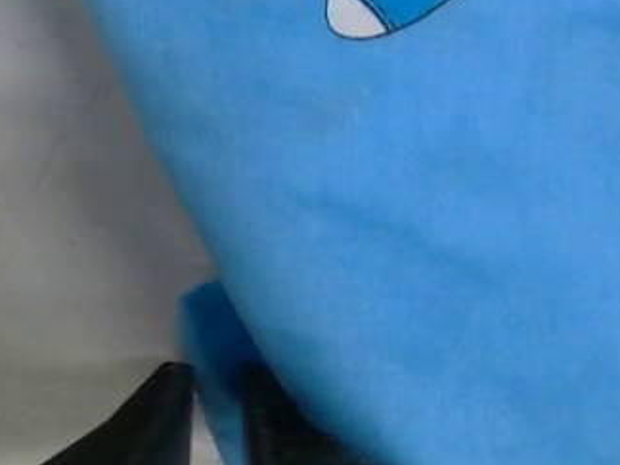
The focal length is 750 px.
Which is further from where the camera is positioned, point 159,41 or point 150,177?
point 150,177

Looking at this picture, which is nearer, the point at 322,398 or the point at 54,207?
the point at 322,398

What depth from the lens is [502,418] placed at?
0.121 metres

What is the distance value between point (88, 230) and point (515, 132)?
0.076 metres

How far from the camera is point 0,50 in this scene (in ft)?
0.417

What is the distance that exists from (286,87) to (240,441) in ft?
0.242

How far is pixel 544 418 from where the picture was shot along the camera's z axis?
0.124 meters

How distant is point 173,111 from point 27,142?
41 millimetres

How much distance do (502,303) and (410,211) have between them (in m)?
0.022

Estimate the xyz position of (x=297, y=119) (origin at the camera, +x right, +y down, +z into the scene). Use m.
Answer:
(-0.002, -0.016, 0.107)

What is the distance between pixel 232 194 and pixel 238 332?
42mm

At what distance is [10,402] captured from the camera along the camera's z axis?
141 mm

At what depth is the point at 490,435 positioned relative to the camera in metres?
0.120

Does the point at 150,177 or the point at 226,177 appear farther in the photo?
the point at 150,177

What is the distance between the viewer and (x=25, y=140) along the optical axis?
0.131 meters

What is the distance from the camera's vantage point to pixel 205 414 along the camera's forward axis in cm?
14.8

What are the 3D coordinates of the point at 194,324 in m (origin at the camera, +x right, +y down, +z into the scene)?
(-0.022, 0.018, 0.142)

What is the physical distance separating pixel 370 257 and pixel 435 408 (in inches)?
1.04

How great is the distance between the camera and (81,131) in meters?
0.133

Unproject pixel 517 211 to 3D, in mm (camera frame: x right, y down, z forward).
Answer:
(32, -3, 119)

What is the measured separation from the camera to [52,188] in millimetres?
134
